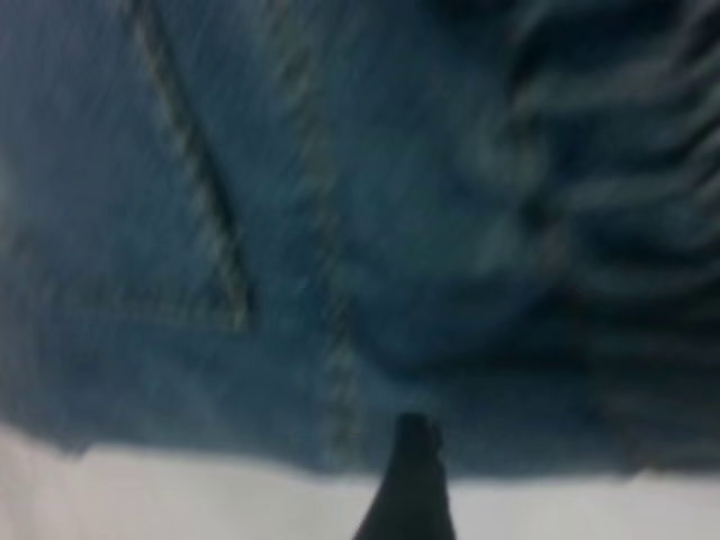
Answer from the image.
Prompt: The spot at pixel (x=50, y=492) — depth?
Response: 0.453 meters

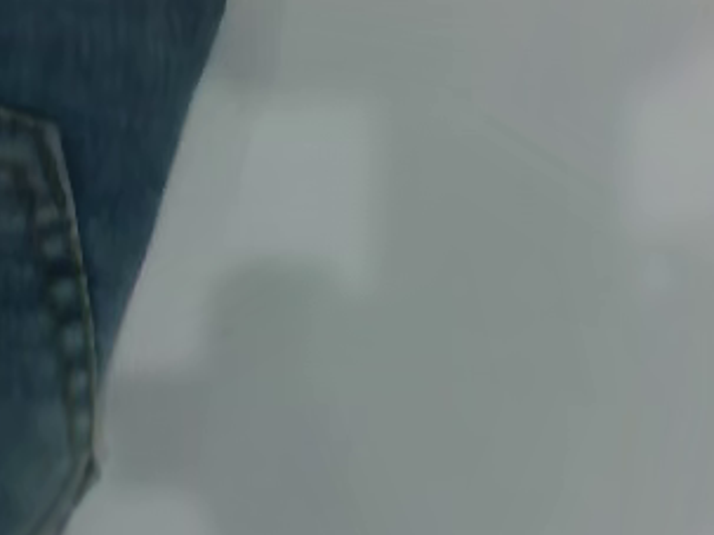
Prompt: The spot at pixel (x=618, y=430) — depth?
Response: 0.292 meters

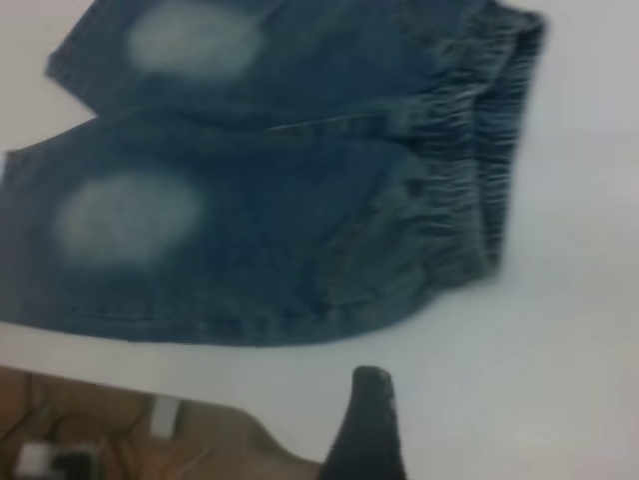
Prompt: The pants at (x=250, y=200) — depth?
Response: 0.532 meters

